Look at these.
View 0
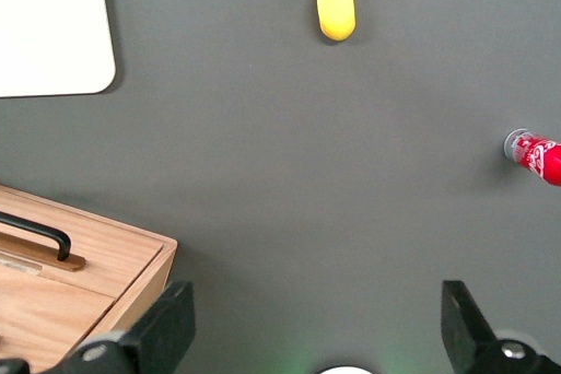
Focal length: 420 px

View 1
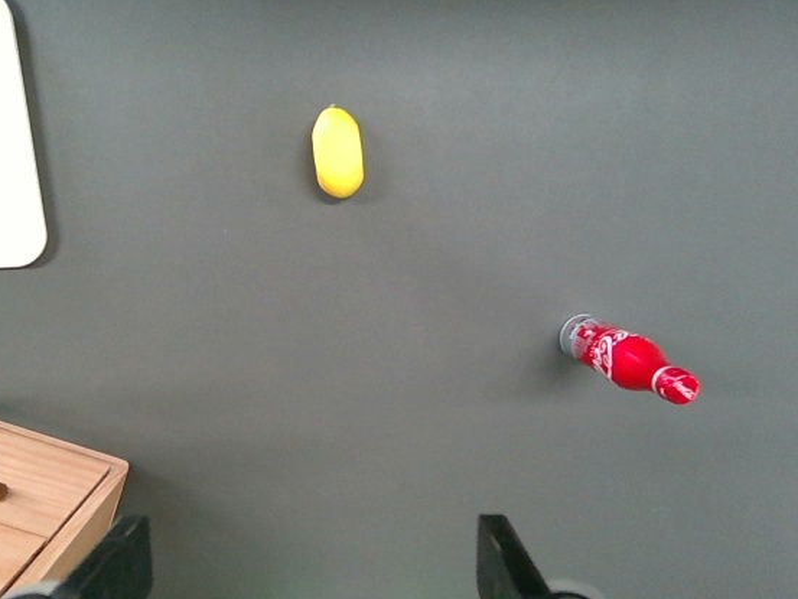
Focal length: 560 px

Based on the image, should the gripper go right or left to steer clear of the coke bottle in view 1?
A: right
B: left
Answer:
B
